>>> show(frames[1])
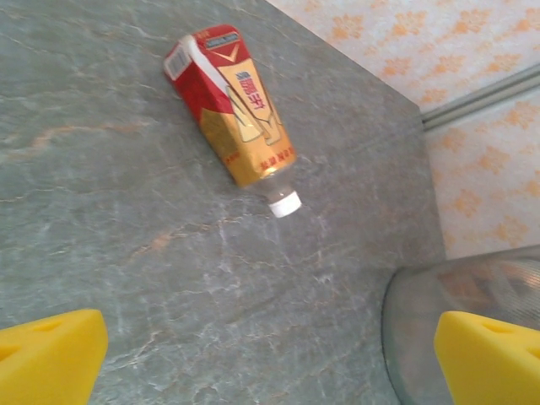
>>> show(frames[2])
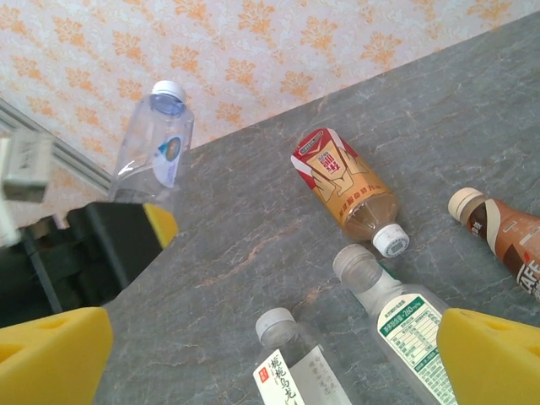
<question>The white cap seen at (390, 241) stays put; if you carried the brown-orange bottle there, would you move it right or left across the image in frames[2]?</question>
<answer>left</answer>
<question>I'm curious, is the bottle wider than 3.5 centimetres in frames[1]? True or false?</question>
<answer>true</answer>
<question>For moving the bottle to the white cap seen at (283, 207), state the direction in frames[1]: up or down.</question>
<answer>down</answer>
